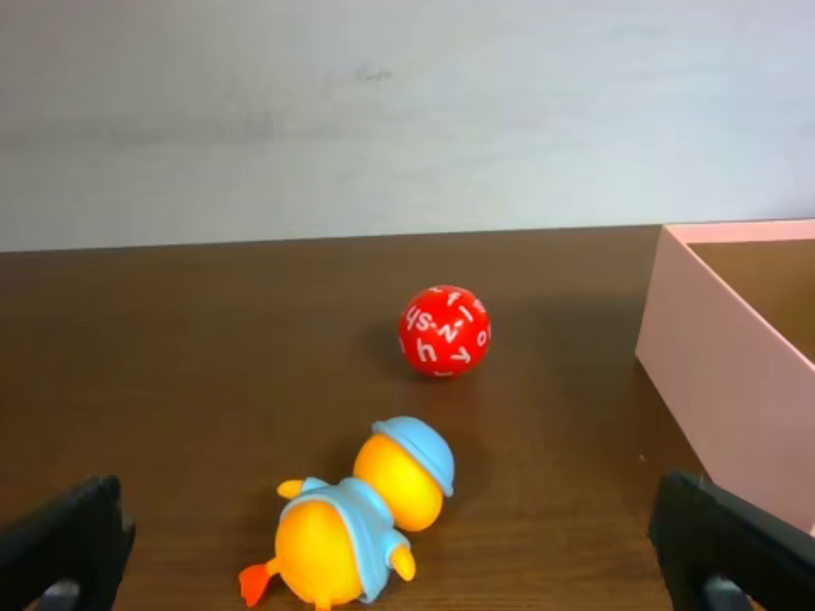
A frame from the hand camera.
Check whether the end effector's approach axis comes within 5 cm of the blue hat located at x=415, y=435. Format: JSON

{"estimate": false}

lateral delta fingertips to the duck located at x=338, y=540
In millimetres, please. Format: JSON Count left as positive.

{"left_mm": 24}

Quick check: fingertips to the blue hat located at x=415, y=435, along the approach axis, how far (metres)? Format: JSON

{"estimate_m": 0.158}

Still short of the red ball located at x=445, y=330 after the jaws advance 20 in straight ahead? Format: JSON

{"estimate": false}

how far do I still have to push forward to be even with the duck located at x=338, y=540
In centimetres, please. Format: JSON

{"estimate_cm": 9.9}

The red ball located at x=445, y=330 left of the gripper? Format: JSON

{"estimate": false}

